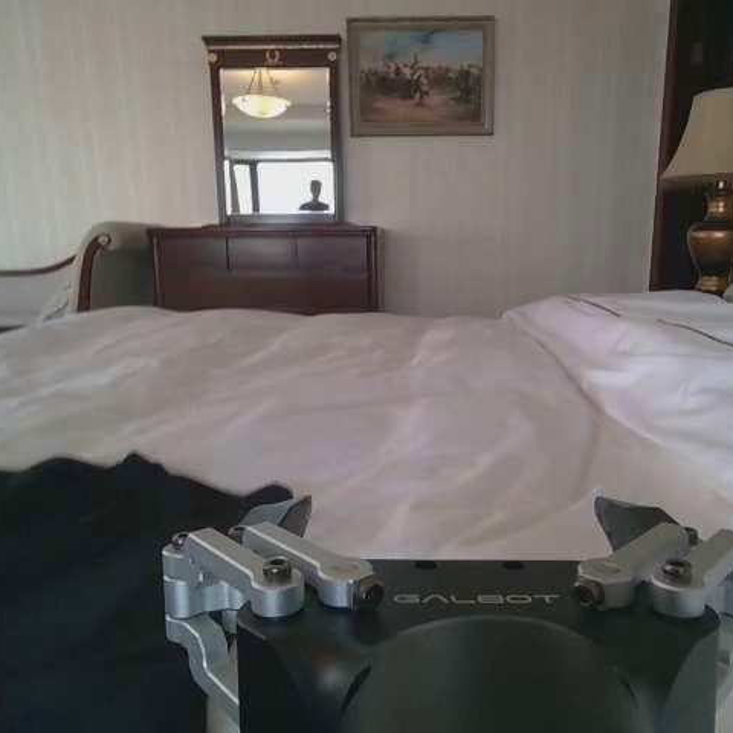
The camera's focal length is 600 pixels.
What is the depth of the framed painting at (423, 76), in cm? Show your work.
Actual size ~ 77.3 cm
Endpoints: (350, 76), (492, 76)
Size in pixels = 492 - 350 = 142 px
Distance from the camera = focal length * actual size / size in pixels = 600 * 77.3 / 142 = 326.6 cm
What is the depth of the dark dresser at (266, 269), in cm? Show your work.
Actual size ~ 112.9 cm
Endpoints: (156, 269), (379, 269)
Size in pixels = 379 - 156 = 223 px
Distance from the camera = focal length * actual size / size in pixels = 600 * 112.9 / 223 = 303.8 cm
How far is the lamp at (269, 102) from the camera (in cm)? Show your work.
Actual size ~ 22.5 cm
Endpoints: (248, 86), (282, 112)
Size in pixels = sqrt((282 - 248)**2 + (112 - 86)**2) = 43 px
Distance from the camera = focal length * actual size / size in pixels = 600 * 22.5 / 43 = 314.0 cm
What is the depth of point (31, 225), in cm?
342.0
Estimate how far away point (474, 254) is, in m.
3.45
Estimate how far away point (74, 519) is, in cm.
41.3
